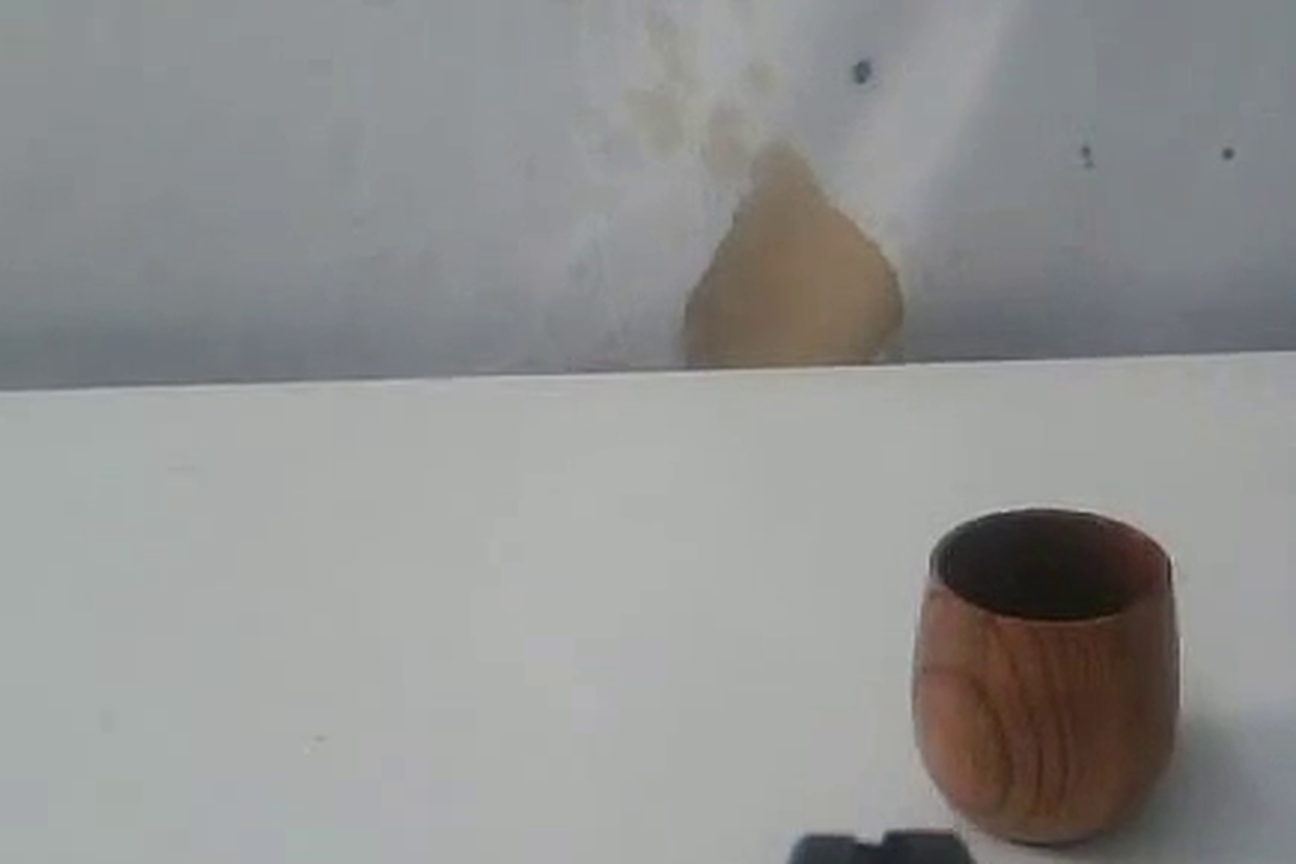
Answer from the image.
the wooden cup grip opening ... 7.0 cm.
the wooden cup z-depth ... 37.0 cm.
